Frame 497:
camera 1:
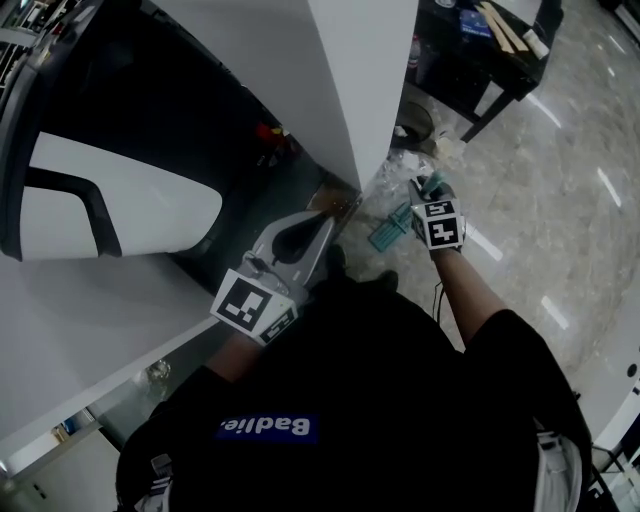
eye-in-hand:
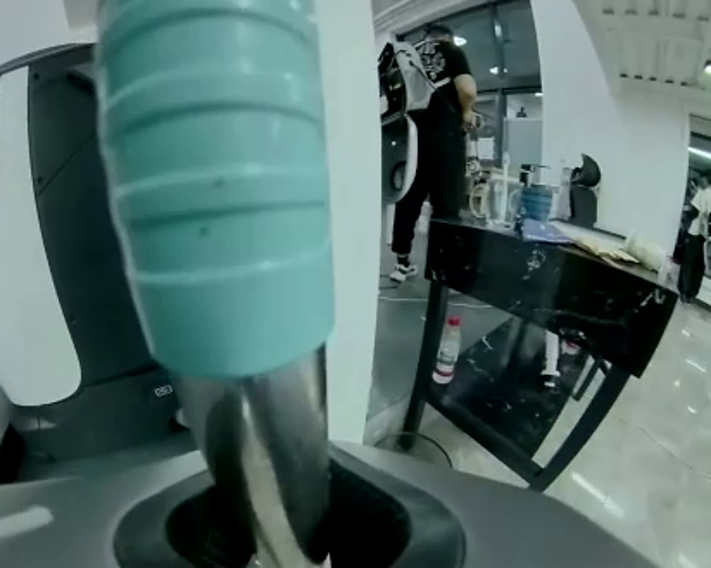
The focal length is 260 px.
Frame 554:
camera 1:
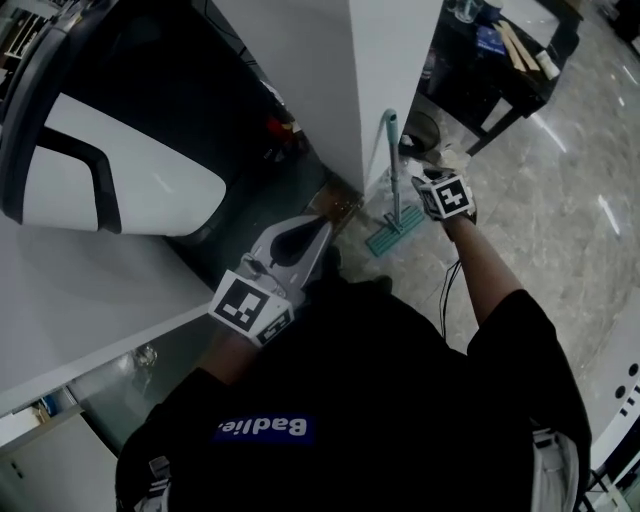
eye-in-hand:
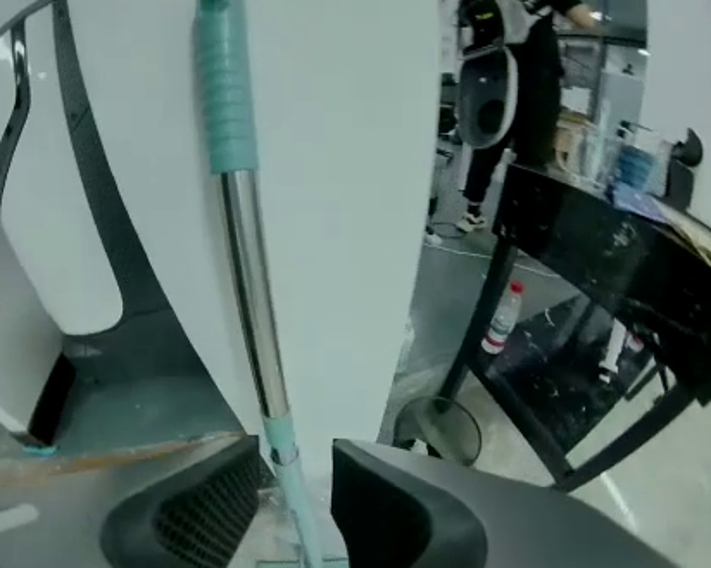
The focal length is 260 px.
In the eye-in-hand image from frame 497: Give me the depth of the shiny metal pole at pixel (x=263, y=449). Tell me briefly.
5.7 centimeters or so.
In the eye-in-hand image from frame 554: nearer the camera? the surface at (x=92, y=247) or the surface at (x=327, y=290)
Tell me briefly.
The surface at (x=327, y=290), I think.
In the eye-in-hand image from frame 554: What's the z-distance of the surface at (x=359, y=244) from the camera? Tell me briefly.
I'd say 15.7 centimeters.
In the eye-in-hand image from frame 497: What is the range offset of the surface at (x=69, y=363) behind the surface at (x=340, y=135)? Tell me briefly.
The surface at (x=69, y=363) is farther by 16.8 centimeters.
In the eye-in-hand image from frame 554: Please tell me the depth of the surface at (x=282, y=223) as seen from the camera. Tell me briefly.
Approximately 12.9 centimeters.
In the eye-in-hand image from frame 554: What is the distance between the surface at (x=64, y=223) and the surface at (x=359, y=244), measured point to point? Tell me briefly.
Estimated: 60.2 centimeters.
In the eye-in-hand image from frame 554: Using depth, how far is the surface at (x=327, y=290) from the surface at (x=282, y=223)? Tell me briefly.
roughly 5.4 centimeters
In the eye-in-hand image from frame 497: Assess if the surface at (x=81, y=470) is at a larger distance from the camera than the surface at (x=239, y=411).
Yes
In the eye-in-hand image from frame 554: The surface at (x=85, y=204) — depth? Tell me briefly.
Somewhere near 33.0 centimeters.
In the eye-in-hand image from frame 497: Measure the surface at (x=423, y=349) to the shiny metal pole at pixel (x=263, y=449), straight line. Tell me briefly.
I'd say 68.1 centimeters.
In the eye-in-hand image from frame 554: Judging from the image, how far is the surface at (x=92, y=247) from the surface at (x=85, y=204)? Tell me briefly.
Looks like 9.5 centimeters.
